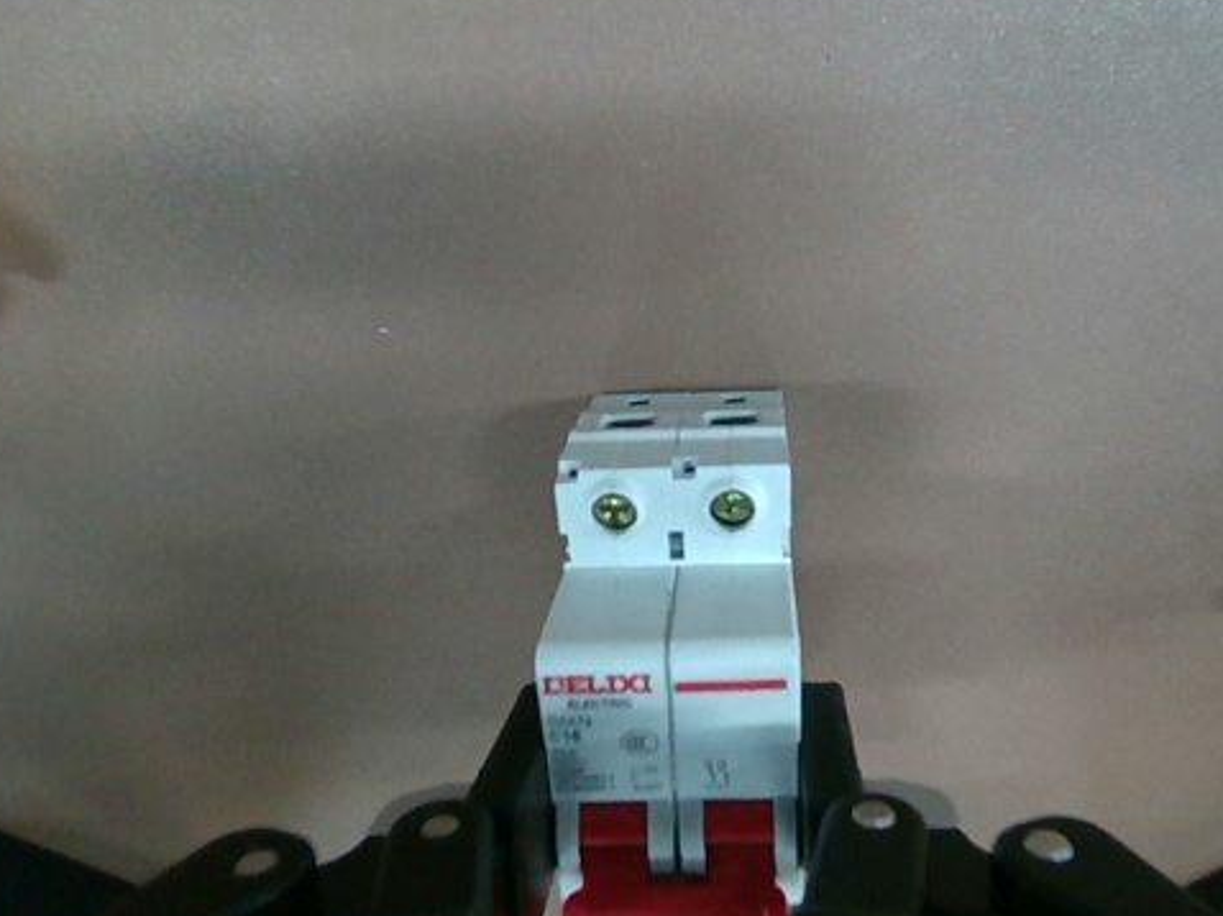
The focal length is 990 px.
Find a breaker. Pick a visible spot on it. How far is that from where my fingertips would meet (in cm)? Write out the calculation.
Where the fingertips would meet: pixel (680, 735), depth ≈ 16.4 cm
Breaker: pixel (669, 658), depth ≈ 13.2 cm
Ahead = object depth - fingertip depth = 13.2 - 16.4 = -3.2 cm
Right of the fingertips ≈ 0.1 cm
Down from the fingertips ≈ -2.2 cm
Total distance = sqrt(ahead^2 + right^2 + down^2) = sqrt((-3.2)^2 + 0.1^2 + (-2.2)^2) = 3.9 cm
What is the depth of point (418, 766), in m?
0.212
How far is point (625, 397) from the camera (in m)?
0.184
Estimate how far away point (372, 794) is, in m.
0.215
